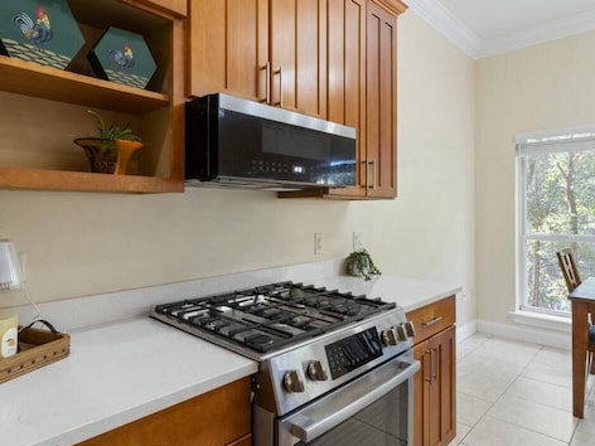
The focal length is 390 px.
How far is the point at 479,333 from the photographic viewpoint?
419 cm

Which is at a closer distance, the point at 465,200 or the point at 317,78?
the point at 317,78

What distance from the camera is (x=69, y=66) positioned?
51.1 inches

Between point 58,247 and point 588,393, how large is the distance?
3.41 meters

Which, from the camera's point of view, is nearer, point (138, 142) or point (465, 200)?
point (138, 142)

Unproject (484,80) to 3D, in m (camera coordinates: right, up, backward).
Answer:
(1.88, 1.45, -4.15)

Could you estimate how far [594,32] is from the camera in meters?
3.56

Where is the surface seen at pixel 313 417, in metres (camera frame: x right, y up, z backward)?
(0.04, -0.54, -1.10)

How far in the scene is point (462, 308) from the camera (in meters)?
3.94

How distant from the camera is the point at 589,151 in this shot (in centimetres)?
369

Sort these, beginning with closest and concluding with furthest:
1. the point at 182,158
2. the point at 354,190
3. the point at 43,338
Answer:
the point at 43,338 < the point at 182,158 < the point at 354,190

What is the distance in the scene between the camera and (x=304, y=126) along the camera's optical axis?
1.59 m

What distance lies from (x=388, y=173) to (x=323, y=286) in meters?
0.78

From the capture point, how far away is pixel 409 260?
3.12 meters

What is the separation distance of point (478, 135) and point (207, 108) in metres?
3.67

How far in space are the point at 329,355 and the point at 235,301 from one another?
0.53 m

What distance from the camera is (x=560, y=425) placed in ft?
8.09

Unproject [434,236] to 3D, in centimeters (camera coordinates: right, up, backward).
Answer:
(115, -11, -346)

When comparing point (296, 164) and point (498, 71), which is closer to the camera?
point (296, 164)

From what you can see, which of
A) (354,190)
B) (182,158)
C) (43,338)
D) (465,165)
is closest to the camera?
(43,338)

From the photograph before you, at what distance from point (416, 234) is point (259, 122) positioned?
7.09ft

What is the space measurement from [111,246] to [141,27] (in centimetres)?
79

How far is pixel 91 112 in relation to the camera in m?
1.26
